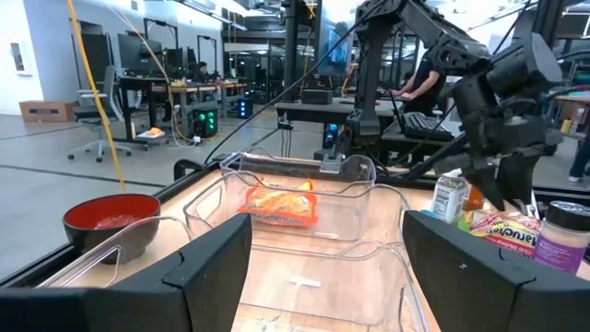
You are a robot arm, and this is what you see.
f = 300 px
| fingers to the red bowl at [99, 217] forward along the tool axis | 27.4 centimetres. |
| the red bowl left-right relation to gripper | Left. |
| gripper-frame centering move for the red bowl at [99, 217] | 29.3 centimetres left, 15.2 centimetres down. |
